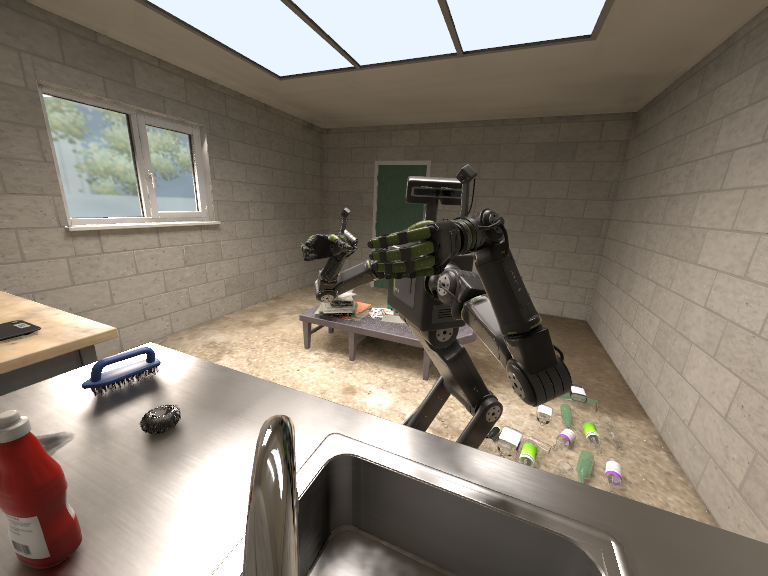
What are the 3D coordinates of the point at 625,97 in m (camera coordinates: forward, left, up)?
(3.050, -2.430, 1.917)

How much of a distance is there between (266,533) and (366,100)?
4080 millimetres

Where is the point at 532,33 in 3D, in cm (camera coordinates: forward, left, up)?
(201.5, -98.7, 169.2)

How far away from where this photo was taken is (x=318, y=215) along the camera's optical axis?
5.189m

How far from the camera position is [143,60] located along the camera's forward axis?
2574 mm

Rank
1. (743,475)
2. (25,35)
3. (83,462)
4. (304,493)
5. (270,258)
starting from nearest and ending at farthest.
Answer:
(304,493), (83,462), (743,475), (25,35), (270,258)

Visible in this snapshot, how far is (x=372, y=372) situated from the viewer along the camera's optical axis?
2.617 meters

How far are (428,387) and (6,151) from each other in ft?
10.842

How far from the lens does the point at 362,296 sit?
4731mm

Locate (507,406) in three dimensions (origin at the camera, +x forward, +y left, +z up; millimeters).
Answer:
(2251, -917, -880)

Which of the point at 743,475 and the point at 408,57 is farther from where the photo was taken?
the point at 408,57

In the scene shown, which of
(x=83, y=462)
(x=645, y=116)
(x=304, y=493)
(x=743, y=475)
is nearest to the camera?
(x=304, y=493)

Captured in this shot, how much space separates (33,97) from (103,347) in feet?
6.169

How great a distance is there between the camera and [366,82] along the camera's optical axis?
298.9 centimetres

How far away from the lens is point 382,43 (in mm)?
2232

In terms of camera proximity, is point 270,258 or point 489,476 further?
point 270,258

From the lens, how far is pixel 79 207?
3.659 m

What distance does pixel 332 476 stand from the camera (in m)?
0.610

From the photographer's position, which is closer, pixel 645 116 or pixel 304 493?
pixel 304 493

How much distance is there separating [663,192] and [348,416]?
10.480ft

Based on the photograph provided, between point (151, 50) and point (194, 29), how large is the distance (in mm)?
744

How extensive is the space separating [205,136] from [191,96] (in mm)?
355

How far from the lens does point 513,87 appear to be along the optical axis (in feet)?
9.635
